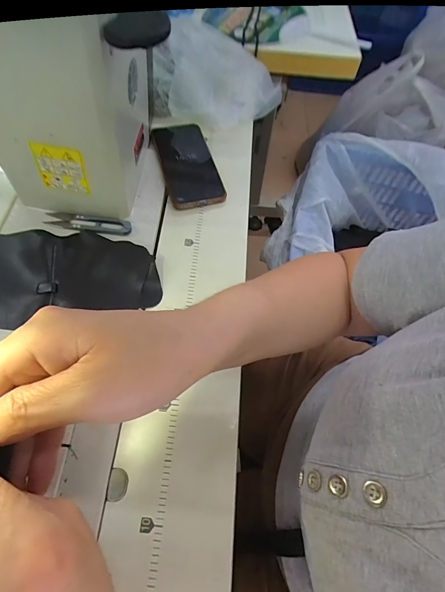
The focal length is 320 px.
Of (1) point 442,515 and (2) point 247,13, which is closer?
(1) point 442,515

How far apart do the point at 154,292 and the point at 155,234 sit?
89mm

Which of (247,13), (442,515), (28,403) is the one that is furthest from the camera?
(247,13)

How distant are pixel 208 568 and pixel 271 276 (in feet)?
0.81

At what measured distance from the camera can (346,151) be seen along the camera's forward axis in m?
0.78

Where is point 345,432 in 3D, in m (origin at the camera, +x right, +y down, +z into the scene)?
(0.081, 0.090, 0.211)

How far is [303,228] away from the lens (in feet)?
2.09

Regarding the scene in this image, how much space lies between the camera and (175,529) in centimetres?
27.3

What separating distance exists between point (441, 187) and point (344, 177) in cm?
21.1

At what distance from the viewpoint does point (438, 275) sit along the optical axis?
0.22 m

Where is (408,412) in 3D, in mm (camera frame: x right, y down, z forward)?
(106, 67, 184)

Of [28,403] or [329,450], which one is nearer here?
[28,403]

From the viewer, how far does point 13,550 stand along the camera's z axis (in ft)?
0.32

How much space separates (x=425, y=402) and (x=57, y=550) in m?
0.18

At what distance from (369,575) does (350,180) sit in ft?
2.68

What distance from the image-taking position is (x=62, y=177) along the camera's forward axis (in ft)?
1.15

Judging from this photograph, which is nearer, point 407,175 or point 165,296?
point 165,296

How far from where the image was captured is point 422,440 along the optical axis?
17.7 cm

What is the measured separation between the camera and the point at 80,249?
370 millimetres

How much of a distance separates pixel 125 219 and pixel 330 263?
256 millimetres

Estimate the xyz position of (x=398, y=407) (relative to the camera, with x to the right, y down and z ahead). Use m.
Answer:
(0.103, 0.065, 0.187)

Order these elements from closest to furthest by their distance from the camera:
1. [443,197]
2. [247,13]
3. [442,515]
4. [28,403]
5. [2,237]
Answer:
[28,403], [442,515], [2,237], [247,13], [443,197]

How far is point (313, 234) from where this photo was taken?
2.090 ft
